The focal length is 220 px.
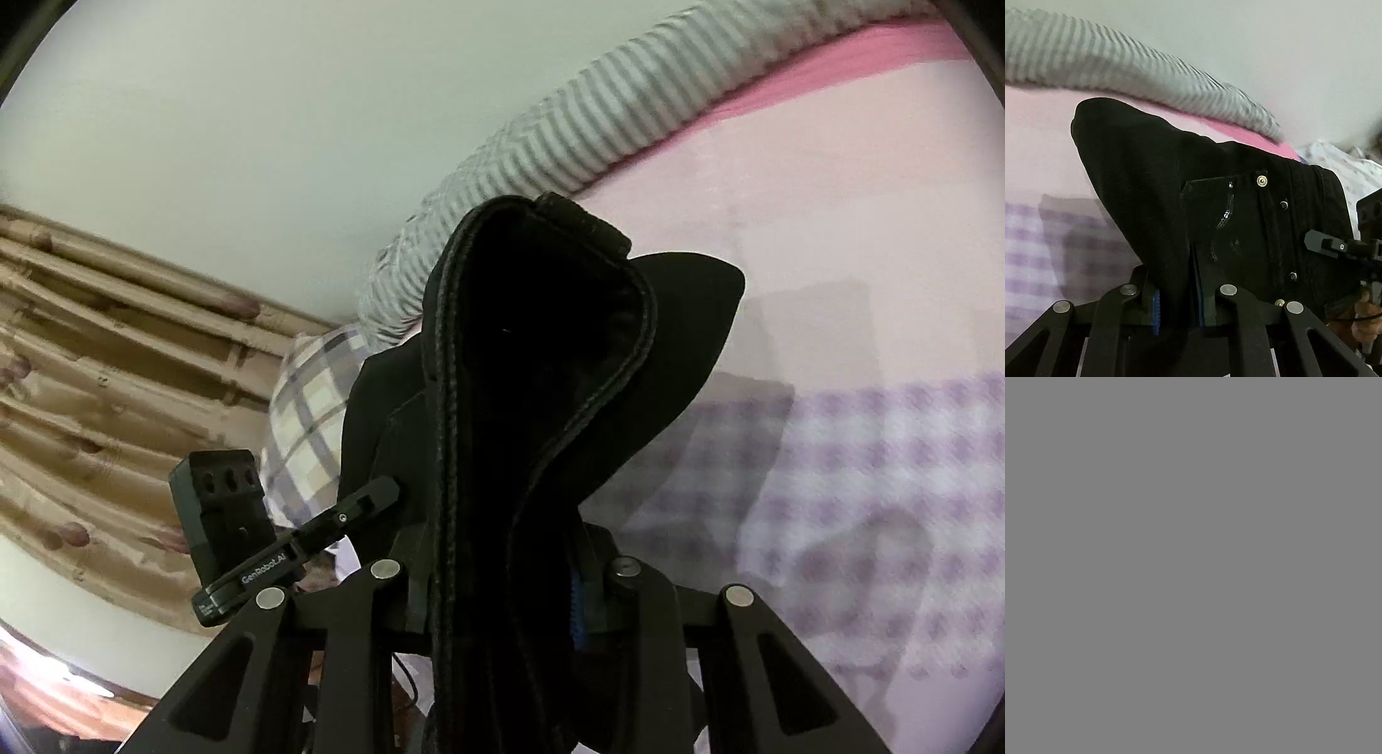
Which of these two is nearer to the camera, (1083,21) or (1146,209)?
(1146,209)

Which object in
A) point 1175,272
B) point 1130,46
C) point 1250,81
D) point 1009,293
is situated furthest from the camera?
point 1250,81

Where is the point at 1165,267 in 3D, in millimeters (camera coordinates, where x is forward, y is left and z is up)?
(93, 12, -35)

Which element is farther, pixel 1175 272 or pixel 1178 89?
pixel 1178 89

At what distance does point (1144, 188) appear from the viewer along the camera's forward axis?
101 millimetres

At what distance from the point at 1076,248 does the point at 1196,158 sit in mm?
144

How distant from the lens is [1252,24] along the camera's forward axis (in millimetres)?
413

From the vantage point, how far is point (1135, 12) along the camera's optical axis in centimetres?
33.4

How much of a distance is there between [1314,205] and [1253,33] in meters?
0.477

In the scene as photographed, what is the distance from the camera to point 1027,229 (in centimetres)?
16.3

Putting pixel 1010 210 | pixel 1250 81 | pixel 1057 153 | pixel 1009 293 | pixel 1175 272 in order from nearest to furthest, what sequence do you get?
1. pixel 1175 272
2. pixel 1009 293
3. pixel 1010 210
4. pixel 1057 153
5. pixel 1250 81

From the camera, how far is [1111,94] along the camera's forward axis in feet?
1.080

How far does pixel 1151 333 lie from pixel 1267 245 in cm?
12.6

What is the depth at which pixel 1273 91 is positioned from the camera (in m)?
0.627

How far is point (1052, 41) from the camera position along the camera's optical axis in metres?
0.203

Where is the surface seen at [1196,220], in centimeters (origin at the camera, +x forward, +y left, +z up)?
(15.3, -0.3, -2.2)

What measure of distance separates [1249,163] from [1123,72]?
24.9cm

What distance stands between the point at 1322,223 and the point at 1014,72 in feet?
1.393

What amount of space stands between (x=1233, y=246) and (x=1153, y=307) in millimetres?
94

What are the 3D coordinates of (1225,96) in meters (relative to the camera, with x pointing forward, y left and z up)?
(0.451, -0.073, 0.202)

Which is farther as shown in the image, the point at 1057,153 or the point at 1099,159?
the point at 1057,153

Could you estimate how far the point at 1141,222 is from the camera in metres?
0.096

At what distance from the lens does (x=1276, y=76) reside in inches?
22.68
